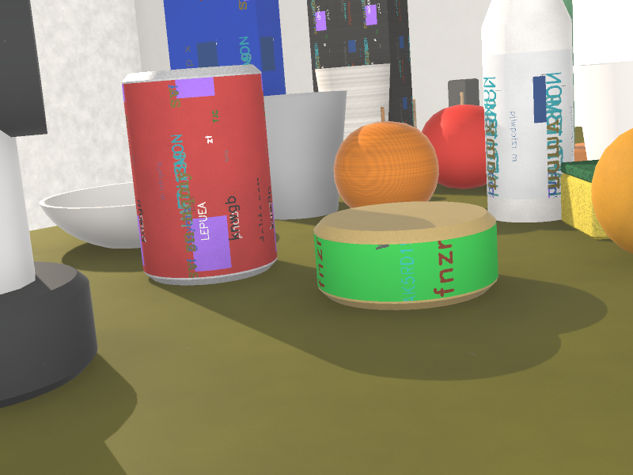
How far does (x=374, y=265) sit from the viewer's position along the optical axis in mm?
359

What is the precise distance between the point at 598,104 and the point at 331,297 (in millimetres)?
316

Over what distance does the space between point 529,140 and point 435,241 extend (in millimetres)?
200

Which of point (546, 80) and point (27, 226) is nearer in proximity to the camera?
point (27, 226)

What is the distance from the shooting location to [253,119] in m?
0.435

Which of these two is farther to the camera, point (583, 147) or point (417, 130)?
point (583, 147)

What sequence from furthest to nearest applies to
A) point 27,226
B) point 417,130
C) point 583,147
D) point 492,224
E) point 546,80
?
point 583,147 → point 417,130 → point 546,80 → point 492,224 → point 27,226

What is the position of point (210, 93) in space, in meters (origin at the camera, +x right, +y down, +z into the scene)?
(-0.052, -0.071, 0.416)

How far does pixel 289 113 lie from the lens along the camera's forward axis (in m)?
0.589

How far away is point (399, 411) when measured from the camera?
0.257m

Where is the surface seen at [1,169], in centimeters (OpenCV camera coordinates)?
(-11.0, -2.4, 29.4)

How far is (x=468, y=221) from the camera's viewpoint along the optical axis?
1.200 ft

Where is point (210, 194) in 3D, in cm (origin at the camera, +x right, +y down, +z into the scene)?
(-5.4, -2.2, 42.4)

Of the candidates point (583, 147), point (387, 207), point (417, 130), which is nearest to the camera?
point (387, 207)

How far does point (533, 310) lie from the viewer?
348 millimetres

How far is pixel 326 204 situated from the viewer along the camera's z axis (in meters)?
0.620

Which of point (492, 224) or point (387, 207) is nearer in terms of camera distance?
point (492, 224)

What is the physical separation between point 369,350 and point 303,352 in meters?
0.025

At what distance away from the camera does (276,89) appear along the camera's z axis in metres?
0.680

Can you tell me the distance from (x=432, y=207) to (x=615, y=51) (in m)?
0.860

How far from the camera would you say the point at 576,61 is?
119.7 centimetres

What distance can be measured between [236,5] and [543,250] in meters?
0.333

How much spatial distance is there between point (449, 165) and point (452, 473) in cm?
47.3
